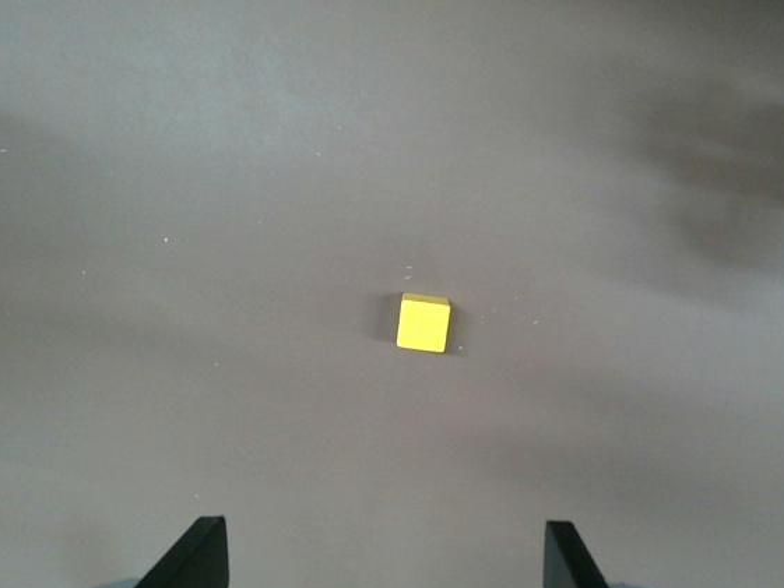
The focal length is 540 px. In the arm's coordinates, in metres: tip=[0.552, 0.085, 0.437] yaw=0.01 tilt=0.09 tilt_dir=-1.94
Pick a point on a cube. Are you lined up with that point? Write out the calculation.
Cube: pixel (424, 323)
Going straight down, the gripper lands at: (424, 320)
Gap right in the image ≈ -0.001 m
Gap up in the image ≈ -0.004 m
Image right, in the arm's axes = (cos(yaw), sin(yaw)) = (cos(0.01), sin(0.01)) = (1.000, 0.010)
Image up, in the arm's axes = (-sin(yaw), cos(yaw)) = (-0.010, 1.000)
Move = gap right × image right + gap up × image up = -0.001 × (1.000, 0.010) + (-0.004) × (-0.010, 1.000) = (-0.001, -0.004) m
Goal = tip + move = (0.552, 0.085) + (-0.001, -0.004) = (0.551, 0.081) m
Distance to move = √((-0.001)² + (-0.004)²) = 0.004 m
Lined up (within 0.02 m)? 0.004 < 0.02, so yes
